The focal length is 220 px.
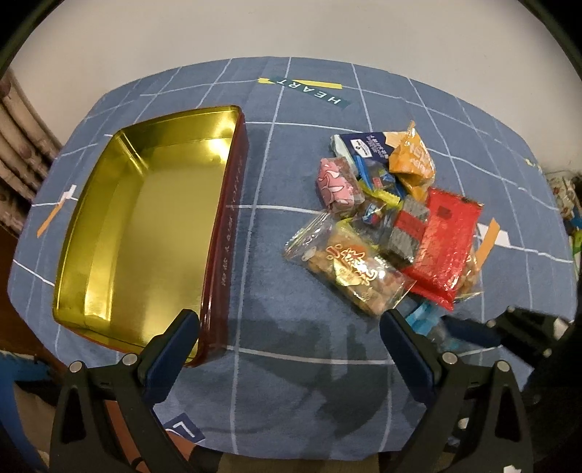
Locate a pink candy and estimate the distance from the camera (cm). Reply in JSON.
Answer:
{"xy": [335, 186], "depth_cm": 17.6}

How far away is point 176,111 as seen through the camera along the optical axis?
269 mm

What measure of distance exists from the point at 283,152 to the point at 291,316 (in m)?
0.17

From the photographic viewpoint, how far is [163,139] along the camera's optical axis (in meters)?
0.22

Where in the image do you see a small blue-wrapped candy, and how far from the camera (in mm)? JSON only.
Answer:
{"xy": [422, 320], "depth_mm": 155}

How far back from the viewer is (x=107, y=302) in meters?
0.17

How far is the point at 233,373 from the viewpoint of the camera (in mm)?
149

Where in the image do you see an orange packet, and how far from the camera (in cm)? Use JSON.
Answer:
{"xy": [411, 160], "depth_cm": 19.0}

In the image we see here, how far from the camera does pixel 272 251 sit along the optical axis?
0.611ft

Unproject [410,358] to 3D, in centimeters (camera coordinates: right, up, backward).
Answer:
(4.9, -4.5, -7.3)

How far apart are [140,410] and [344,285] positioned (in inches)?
5.71

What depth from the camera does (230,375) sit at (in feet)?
0.49

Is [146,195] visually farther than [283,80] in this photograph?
No

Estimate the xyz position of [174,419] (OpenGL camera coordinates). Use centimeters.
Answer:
(-9.8, -14.6, -12.9)

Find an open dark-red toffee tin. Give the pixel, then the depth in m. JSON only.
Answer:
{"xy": [226, 218], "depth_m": 0.159}

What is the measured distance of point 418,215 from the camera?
0.531 ft

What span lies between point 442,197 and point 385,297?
0.382 feet

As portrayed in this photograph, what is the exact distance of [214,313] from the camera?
13.4cm

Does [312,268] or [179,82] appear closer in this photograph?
[312,268]

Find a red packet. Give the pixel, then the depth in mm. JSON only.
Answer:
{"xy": [444, 247], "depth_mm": 158}

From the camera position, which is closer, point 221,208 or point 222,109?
point 221,208

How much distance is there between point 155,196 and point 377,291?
0.23 metres
